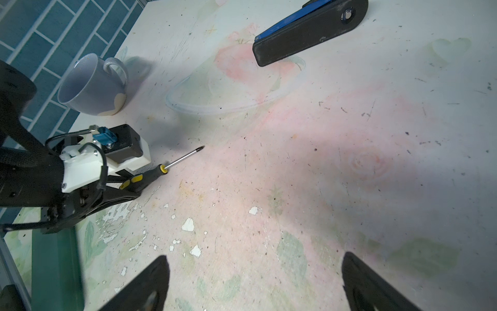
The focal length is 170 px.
The fingertips would come level with the screwdriver after a forward move of 178 millimeters.
The screwdriver is positioned to the gripper's left.
